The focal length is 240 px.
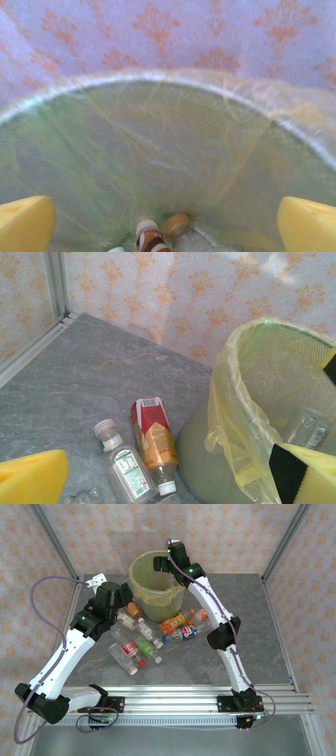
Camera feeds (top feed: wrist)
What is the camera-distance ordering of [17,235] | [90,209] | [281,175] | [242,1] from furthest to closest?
[90,209] > [242,1] > [281,175] > [17,235]

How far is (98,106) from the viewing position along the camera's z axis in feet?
0.551

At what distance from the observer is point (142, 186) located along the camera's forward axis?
27.0cm

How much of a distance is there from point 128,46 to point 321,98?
26.8 cm

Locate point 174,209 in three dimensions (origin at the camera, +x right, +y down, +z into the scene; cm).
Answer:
(0.9, 11.6, 33.7)

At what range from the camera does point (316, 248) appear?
7.3 cm

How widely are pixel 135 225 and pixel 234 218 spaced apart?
6.41 inches

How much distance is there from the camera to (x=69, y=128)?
0.178 m

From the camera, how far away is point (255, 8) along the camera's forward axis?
237 millimetres

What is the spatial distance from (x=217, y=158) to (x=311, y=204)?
98mm

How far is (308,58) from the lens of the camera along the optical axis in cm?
27.1

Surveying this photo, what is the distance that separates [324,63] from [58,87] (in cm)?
28.0

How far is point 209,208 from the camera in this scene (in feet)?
0.910

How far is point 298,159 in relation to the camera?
11.5 cm

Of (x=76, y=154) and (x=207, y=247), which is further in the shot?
(x=207, y=247)

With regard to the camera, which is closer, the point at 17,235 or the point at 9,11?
the point at 17,235

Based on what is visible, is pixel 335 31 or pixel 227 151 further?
pixel 335 31

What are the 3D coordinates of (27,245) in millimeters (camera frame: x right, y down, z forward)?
(-46, 38, 78)

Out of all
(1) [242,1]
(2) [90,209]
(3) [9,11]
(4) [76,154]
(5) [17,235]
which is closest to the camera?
(5) [17,235]

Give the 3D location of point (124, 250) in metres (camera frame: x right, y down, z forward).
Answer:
(-0.062, 0.177, 0.348)

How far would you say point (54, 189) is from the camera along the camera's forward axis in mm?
210

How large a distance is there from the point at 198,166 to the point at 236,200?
0.044 m

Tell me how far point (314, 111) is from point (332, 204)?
0.137 feet
